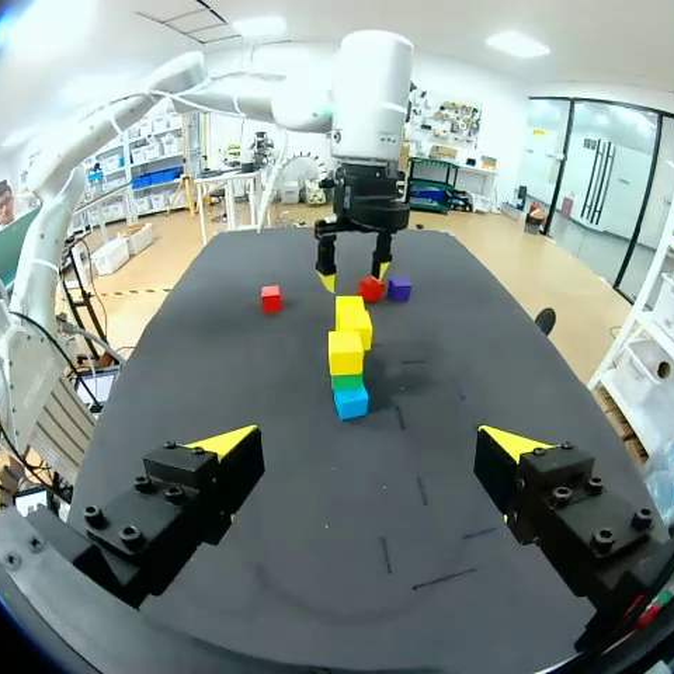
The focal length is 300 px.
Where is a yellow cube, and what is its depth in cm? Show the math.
Location: (344, 344)
Opposite edges: (346, 332), (346, 374)
Size in pixels = 374 - 332 = 42 px
Physical size: about 4.0 cm
Distance = focal length * physical size / size in pixels = 300 * 4.0 / 42 = 28.6 cm
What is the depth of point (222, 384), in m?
0.32
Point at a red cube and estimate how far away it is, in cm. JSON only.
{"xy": [273, 301], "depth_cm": 44.1}
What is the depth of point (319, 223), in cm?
38.6
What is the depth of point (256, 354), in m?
0.37
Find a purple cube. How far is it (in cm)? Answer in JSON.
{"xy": [400, 287], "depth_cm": 49.5}
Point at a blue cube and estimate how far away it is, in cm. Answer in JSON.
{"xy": [350, 400], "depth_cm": 29.2}
